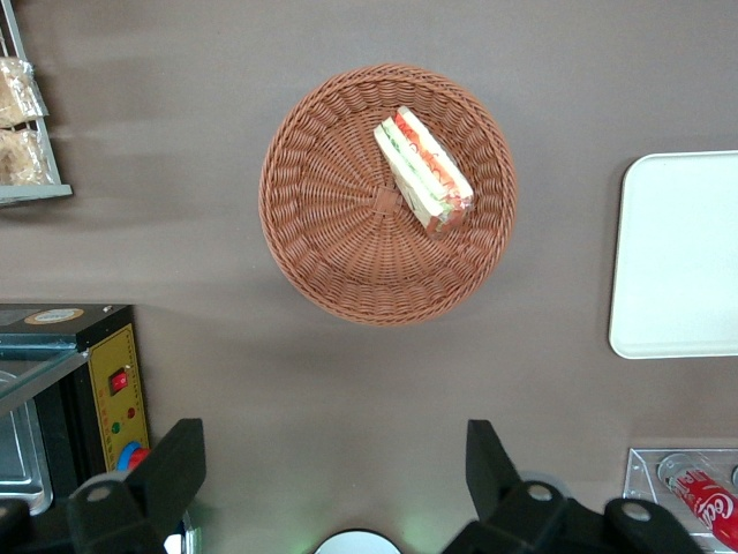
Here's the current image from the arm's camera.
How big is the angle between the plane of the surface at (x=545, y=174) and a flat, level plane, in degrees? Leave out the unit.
0
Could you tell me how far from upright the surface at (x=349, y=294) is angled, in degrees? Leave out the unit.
38
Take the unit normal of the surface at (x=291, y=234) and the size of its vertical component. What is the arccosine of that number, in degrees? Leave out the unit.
56
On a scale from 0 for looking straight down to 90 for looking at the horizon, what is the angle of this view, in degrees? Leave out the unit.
13
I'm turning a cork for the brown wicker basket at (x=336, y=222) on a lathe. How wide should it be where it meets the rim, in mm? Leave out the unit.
275
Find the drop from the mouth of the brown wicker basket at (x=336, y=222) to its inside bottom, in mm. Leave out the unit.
44
